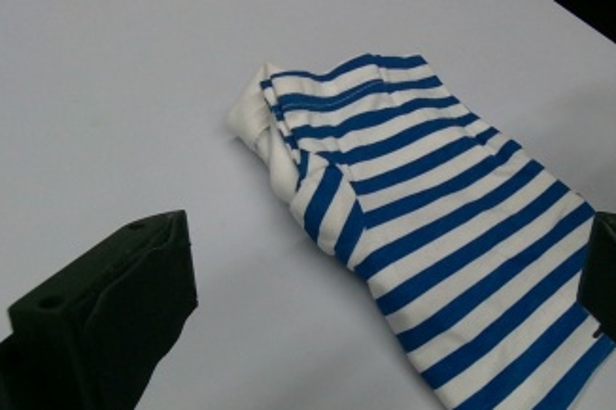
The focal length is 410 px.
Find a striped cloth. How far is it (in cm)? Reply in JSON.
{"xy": [420, 197], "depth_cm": 21.6}
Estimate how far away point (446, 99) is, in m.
0.271
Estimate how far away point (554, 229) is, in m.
0.222
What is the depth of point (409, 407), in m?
0.176
